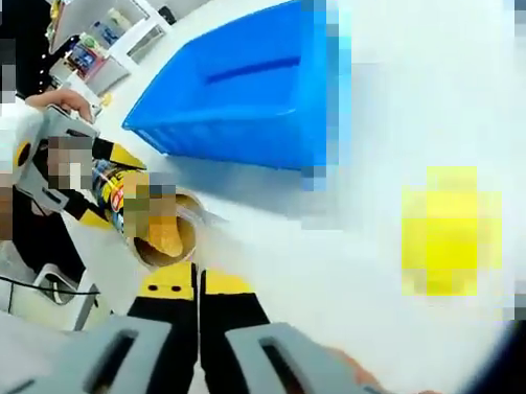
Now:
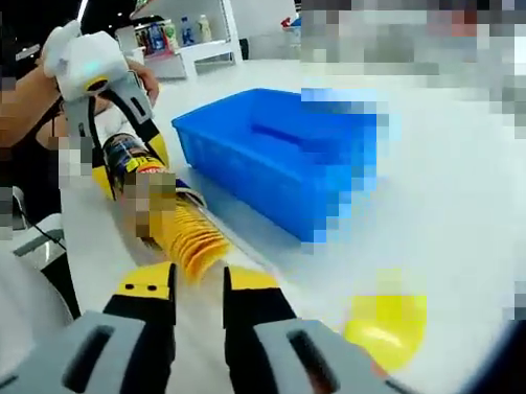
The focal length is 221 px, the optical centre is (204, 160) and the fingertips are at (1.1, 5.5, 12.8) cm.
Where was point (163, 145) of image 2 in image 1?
[126, 152]
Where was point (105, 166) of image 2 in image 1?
[90, 207]
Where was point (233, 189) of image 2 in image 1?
[214, 156]
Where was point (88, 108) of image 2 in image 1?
[39, 170]
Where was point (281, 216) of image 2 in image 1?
[274, 159]
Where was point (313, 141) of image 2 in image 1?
[275, 60]
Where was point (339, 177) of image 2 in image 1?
[318, 83]
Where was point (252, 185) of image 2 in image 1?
[227, 143]
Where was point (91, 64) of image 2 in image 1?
[5, 145]
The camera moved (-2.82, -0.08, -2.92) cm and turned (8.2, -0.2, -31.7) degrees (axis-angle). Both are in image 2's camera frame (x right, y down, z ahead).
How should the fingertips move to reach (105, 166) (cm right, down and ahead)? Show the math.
In image 1: (90, 207)
Lens distortion: too large to triangulate
Estimated depth ≈ 24.9 cm
Right of the camera ≈ -12.1 cm
Down from the camera ≈ 0.8 cm
From the fingertips = (right, down, depth) - fingertips = (-12.1, 0.8, 24.9) - (1.1, 5.5, 12.8) = (-13.2, -4.7, 12.1) cm
Would the fingertips close on that exact spot? no
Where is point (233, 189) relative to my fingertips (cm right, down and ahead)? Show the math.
In image 1: (214, 156)
Lens distortion: small
With the camera's turn undone = (214, 156) rotated by (-8.2, 0.2, 31.7) degrees = (207, 192)
Parallax in x = 207 - 233 = -26 px
Pixels from centre = 207 - 204 = 3 px
Depth = (focal length × move right - pixels from centre × move ahead) / parallax = (221 × (-2.82) - 3 × (-2.92)) / (-26) = (-623.22 - (-8.76)) / (-26) = -614.46 / (-26) = 23.6 cm
Right of the camera = (x - centre x) × depth / focal length = (233 - 204) × 23.6 / 221 = 3.1 cm
Down from the camera = (y - centre y) × depth / focal length = (189 - 160) × 23.6 / 221 = 3.1 cm
From the fingertips = (right, down, depth) - fingertips = (3.1, 3.1, 23.6) - (1.1, 5.5, 12.8) = (2.0, -2.4, 10.8) cm
Would the fingertips close on that exact spot? no
